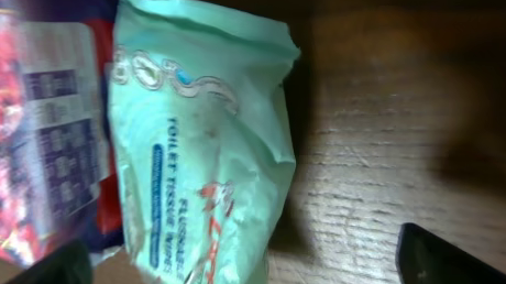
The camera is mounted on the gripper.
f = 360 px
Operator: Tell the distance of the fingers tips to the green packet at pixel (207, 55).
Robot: roughly 2.3 inches
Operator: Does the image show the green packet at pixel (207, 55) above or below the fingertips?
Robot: above
